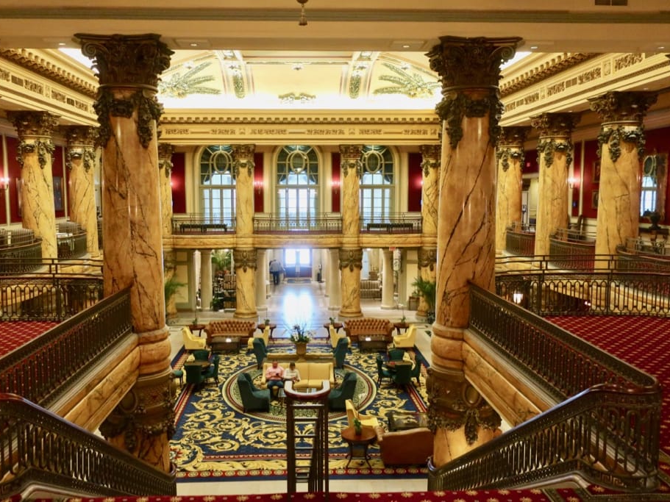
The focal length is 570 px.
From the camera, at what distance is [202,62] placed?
57.1ft

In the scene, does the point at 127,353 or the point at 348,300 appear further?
the point at 348,300

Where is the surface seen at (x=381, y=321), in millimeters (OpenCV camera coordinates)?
(1486, 2272, 18380)

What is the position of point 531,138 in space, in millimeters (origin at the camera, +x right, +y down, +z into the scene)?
(7028, -4032, 20621)

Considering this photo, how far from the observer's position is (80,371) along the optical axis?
5685 mm

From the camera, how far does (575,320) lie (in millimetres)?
8680

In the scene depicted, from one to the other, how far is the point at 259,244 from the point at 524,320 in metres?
15.3

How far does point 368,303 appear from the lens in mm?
25257

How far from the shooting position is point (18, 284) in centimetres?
932

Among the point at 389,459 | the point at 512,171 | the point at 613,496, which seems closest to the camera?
the point at 613,496

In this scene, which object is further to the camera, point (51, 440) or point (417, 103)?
point (417, 103)

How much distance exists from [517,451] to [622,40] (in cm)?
582

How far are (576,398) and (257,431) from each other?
351 inches

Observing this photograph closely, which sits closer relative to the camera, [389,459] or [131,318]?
[131,318]

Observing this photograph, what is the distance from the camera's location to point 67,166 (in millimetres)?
18423

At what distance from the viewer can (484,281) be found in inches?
297

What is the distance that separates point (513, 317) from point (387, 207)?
56.5 ft

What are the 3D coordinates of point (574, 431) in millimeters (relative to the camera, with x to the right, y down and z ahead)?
(1604, 1216, 3875)

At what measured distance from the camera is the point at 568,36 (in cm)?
741

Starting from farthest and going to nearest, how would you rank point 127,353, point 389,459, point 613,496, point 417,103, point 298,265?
point 298,265 → point 417,103 → point 389,459 → point 127,353 → point 613,496

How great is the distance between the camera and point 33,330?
788 centimetres

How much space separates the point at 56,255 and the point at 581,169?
48.9ft

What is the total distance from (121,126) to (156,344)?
2.78 metres
